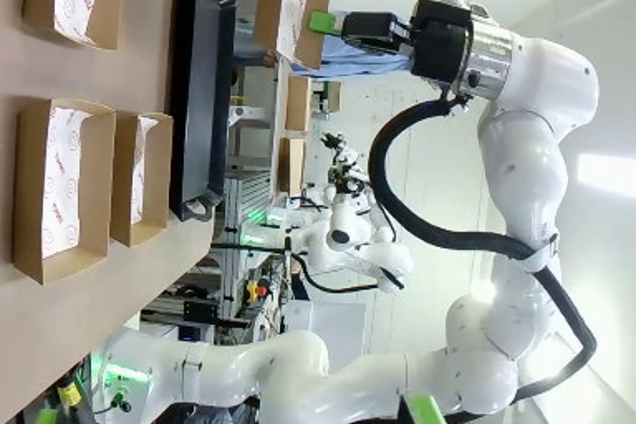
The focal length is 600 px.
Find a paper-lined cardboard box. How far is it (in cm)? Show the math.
Position in the image: (143, 134)
Endpoints: (137, 244), (145, 114)
Size in the image = √((145 − 137)² + (244 − 114)²) = 130 px
Actual size ≈ 14.8 cm
Distance from the camera = focal length × actual size ÷ size in the image = 600 × 14.8 ÷ 130 = 68.3 cm
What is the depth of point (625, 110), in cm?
284.9
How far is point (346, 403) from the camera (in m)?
0.947
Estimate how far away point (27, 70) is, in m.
0.437
